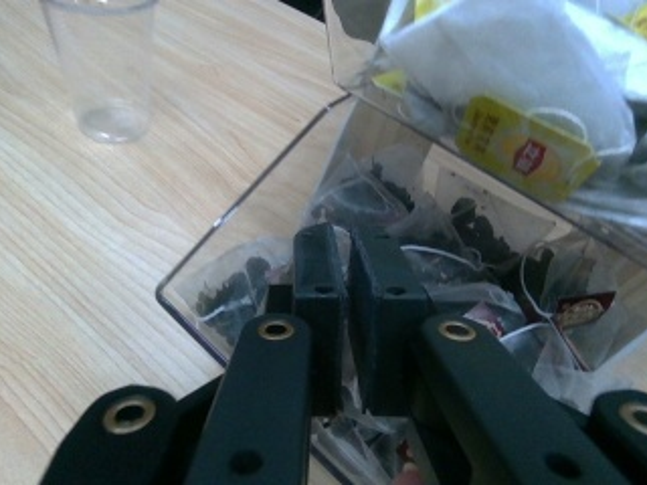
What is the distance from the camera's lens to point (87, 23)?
0.230 meters

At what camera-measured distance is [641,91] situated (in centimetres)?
9.7

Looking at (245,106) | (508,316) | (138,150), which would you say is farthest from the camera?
(245,106)

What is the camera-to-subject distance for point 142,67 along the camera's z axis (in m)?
0.270

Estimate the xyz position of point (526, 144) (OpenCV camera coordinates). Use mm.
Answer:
(49, -24, 110)

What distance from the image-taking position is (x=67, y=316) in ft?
0.675

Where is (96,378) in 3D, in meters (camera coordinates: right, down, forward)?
(-0.102, 0.061, 0.190)

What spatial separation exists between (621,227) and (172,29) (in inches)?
17.32

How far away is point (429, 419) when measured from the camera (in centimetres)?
7.3

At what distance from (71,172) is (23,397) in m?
0.146

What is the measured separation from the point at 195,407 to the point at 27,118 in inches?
12.47

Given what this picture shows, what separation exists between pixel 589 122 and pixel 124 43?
0.246m

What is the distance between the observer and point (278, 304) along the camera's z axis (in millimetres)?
90

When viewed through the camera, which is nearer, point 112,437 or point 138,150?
point 112,437

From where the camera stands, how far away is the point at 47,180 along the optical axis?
25.9 cm

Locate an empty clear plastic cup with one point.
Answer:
[102, 69]

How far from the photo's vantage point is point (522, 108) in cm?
10.3

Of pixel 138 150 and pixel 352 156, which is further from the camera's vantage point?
pixel 138 150
